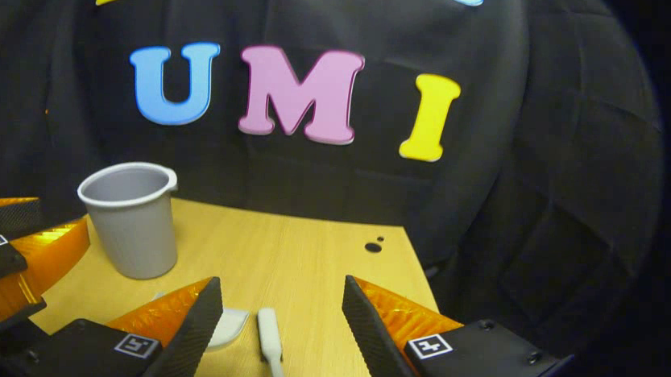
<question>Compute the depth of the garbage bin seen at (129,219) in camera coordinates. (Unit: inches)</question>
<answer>13.8 inches</answer>
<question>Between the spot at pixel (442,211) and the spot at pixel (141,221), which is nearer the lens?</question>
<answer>the spot at pixel (141,221)</answer>
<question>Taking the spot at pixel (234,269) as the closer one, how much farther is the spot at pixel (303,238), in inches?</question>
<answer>7.4 inches</answer>
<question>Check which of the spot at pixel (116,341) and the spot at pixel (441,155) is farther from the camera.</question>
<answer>the spot at pixel (441,155)</answer>
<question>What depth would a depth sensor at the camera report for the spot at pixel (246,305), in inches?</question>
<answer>18.3 inches</answer>
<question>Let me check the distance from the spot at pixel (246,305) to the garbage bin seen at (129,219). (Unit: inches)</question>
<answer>12.1 inches</answer>
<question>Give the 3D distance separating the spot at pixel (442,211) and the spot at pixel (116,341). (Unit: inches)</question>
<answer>37.5 inches</answer>
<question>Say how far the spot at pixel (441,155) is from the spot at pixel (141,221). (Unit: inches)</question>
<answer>32.4 inches</answer>
